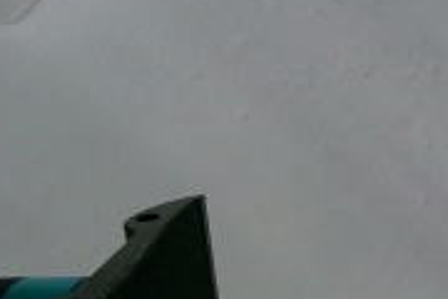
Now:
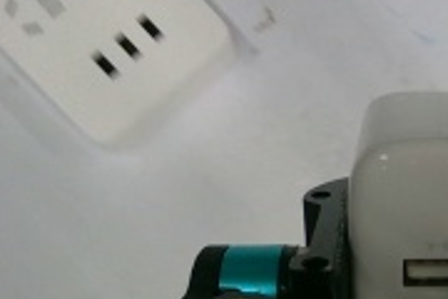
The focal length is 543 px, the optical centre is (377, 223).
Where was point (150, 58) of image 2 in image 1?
out of view
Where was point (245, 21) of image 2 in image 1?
out of view
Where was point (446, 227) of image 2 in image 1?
moved
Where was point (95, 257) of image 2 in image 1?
[3, 153]
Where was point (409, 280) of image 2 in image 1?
moved
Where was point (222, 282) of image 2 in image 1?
on the gripper
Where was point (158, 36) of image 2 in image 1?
out of view
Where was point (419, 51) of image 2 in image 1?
out of view
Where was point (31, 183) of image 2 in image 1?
out of view
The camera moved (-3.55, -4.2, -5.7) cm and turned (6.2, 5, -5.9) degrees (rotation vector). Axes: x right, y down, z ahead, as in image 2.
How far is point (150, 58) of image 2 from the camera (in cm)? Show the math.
Same point in image 1: out of view, so can't triangulate
Depth by eye ≈ 26.2 cm
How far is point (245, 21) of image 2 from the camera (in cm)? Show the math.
Same point in image 1: out of view, so can't triangulate
Depth by eye ≈ 29.9 cm
